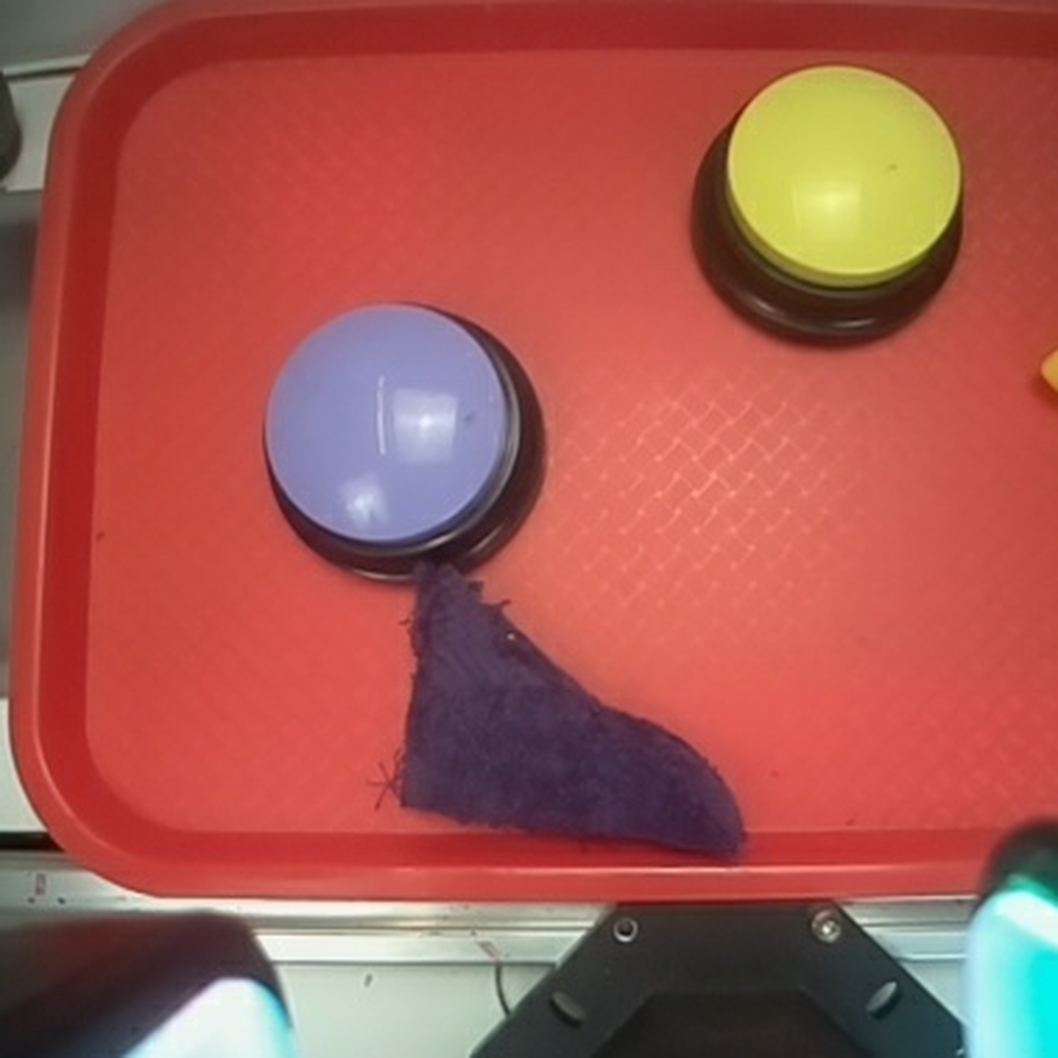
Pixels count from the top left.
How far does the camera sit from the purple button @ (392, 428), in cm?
The purple button @ (392, 428) sits about 25.5 cm away.
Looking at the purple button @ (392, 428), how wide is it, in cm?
Close to 7.3 cm.
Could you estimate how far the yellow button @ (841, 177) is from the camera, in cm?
The camera is 26.3 cm from the yellow button @ (841, 177).
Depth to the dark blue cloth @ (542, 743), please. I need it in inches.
Roughly 10.5 in from the viewpoint.
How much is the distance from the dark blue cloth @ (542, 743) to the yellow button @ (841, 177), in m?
Roughly 0.186 m.
